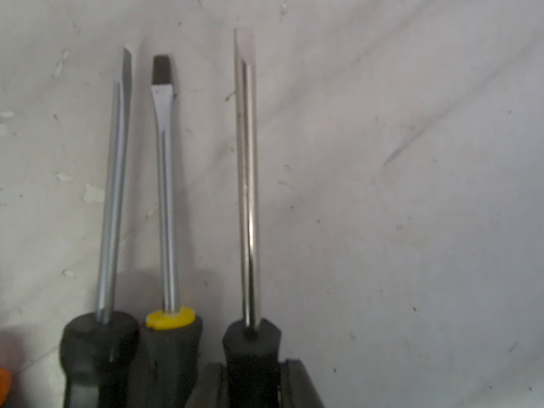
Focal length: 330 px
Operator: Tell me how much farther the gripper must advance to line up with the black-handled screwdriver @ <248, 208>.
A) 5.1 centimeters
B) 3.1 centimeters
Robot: B)
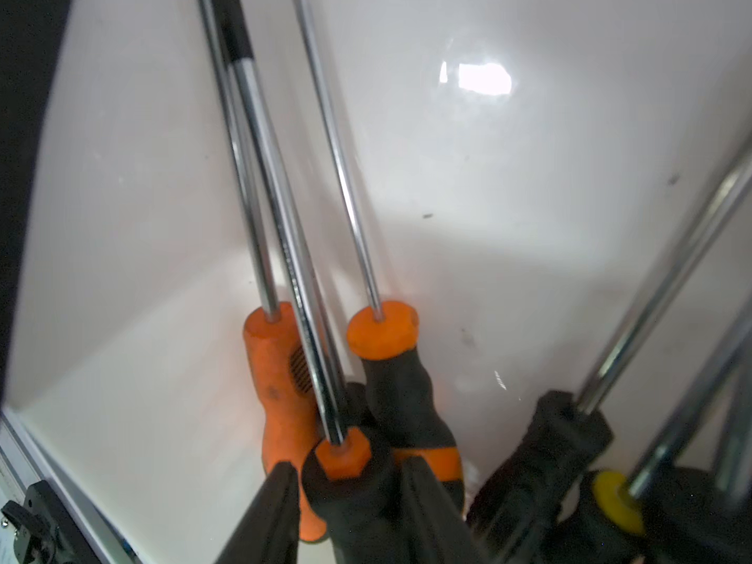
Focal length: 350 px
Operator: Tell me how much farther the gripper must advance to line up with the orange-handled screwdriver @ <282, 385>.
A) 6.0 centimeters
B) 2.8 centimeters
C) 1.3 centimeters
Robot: C)
